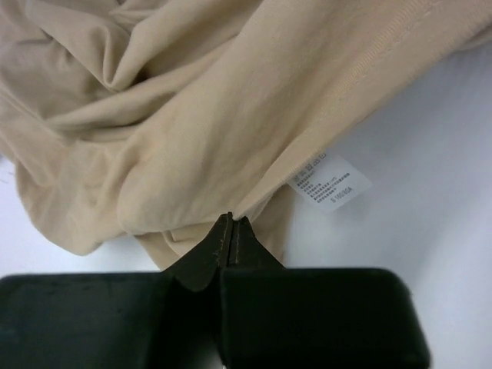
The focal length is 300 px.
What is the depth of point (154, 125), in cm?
16.8
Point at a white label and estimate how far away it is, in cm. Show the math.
Position in the image: (328, 182)
Edge pixels: (311, 202), (349, 164)
Apparent size = √((349 − 311)² + (202 − 164)²) = 54 px
True size ≈ 3.3 cm
Distance from the camera = focal length × true size / apparent size = 300 × 3.3 / 54 = 18.3 cm
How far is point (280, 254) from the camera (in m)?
0.210
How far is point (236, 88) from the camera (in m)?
0.136
